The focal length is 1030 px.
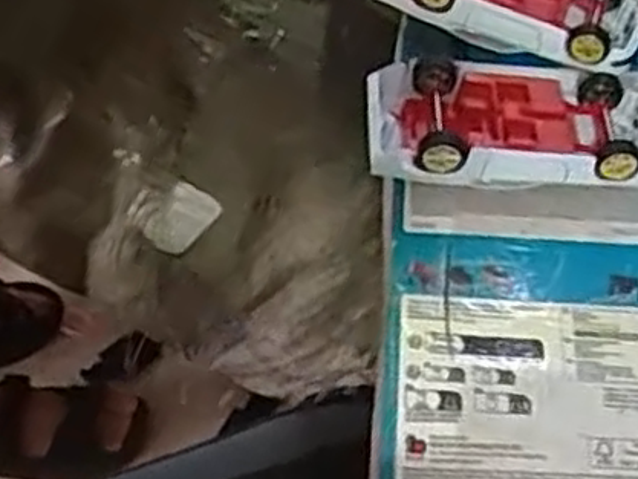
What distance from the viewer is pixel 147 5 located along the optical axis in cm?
79.7

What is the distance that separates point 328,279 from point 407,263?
1.808 ft

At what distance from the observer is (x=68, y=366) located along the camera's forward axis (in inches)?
47.18

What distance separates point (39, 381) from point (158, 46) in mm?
479

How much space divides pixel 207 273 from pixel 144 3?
0.319 metres

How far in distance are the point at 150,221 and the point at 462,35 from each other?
0.558 meters

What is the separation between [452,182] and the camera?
1.484ft

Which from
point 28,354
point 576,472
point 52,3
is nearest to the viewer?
point 576,472

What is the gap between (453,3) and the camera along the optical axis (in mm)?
490

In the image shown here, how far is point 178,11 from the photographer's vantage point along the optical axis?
0.795m

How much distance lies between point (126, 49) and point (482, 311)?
52.8 cm

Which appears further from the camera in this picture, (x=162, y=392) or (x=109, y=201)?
(x=162, y=392)

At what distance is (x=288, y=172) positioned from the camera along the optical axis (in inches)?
35.28

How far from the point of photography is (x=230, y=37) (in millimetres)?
811

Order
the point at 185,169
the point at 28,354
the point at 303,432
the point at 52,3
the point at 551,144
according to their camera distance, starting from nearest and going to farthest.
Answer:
the point at 551,144 < the point at 303,432 < the point at 52,3 < the point at 185,169 < the point at 28,354

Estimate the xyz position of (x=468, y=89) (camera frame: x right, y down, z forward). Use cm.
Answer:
(6.7, -6.7, 45.9)

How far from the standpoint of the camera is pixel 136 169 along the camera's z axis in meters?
0.968

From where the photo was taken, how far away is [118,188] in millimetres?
997

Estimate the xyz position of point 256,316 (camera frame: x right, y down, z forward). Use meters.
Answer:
(-0.062, 0.076, 1.039)

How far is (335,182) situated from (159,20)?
0.195 m

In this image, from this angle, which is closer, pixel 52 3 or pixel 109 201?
pixel 52 3

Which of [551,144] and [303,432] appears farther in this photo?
[303,432]

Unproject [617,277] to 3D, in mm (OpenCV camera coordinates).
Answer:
(127, 16, 427)
